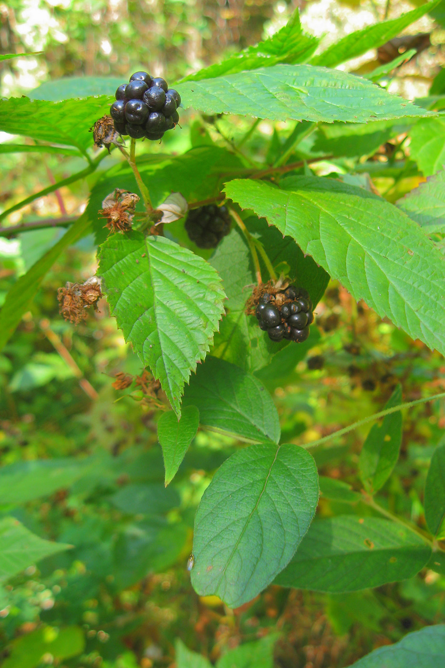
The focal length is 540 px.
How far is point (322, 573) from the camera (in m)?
0.14
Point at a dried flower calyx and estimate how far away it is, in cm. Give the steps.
Location: (79, 298)
Edge pixels: (61, 315), (99, 278)
Size in pixels = √((99 − 61)² + (315 − 278)²) = 53 px
Real size ≈ 1.3 cm
Distance from the camera = focal length × real size / size in pixels = 540 × 1.3 / 53 = 13.2 cm
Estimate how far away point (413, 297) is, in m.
0.12
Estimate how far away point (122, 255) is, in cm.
12.3
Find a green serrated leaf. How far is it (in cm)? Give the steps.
Location: (296, 95)
Edge pixels: (176, 87), (433, 115)
Size in pixels = √((433 − 176)² + (115 − 87)²) = 259 px
Real size ≈ 5.8 cm
Distance from the camera = focal length × real size / size in pixels = 540 × 5.8 / 259 = 12.1 cm
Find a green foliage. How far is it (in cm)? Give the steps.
Location: (162, 304)
Edge pixels: (133, 232), (180, 413)
Size in pixels = √((180 − 133)² + (413 − 232)²) = 187 px
Real size ≈ 4.1 cm
Distance from the camera = focal length × real size / size in pixels = 540 × 4.1 / 187 = 11.8 cm
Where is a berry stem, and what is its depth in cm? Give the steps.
Location: (249, 242)
Edge pixels: (229, 206), (262, 284)
Size in pixels = √((262 − 229)² + (284 − 206)²) = 85 px
Real size ≈ 2.2 cm
Distance from the camera = focal length × real size / size in pixels = 540 × 2.2 / 85 = 14.0 cm
